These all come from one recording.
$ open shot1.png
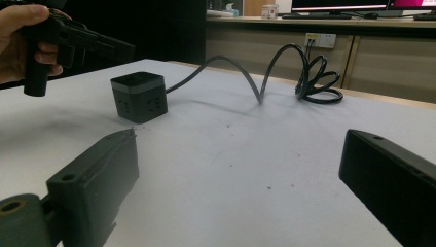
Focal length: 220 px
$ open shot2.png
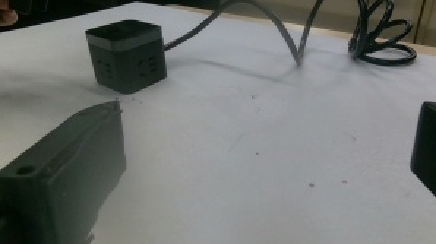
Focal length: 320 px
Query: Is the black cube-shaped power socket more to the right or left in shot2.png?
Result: Left
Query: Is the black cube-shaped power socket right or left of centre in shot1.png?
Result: Left
